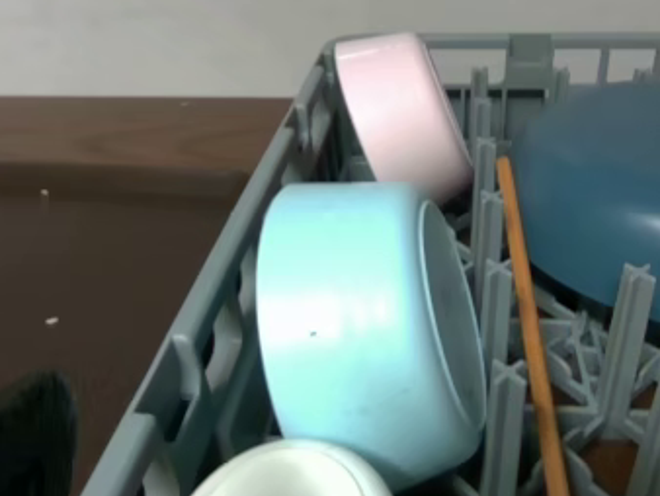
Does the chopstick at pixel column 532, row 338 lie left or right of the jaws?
right

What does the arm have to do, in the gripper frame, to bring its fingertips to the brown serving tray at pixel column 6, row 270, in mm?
left: 237 millimeters; down: 144 millimeters; forward: 268 millimeters

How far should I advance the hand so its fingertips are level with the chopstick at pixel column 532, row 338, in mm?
147 millimeters

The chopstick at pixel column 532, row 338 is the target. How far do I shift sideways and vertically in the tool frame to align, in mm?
right: 65 millimeters; down: 99 millimeters

